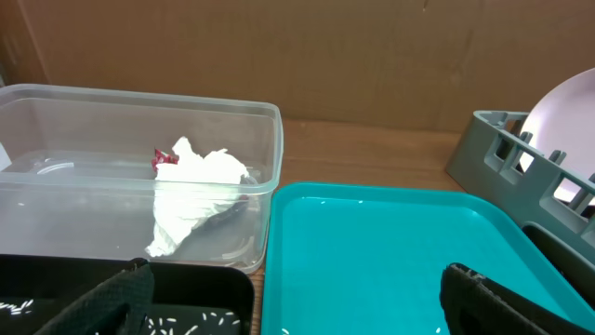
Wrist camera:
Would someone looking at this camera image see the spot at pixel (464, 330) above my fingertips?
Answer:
no
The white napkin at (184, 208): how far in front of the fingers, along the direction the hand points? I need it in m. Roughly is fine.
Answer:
0.17 meters
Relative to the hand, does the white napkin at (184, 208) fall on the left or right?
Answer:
left
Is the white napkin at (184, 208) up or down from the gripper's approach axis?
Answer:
down
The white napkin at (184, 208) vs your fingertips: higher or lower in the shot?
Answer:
higher
